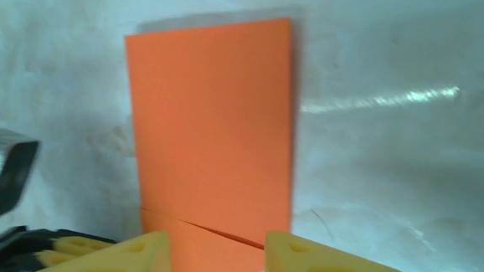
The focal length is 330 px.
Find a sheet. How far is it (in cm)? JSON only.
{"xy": [212, 128], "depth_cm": 15.5}
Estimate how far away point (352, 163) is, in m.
0.117
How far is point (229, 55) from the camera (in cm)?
14.4
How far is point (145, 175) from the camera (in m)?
0.191
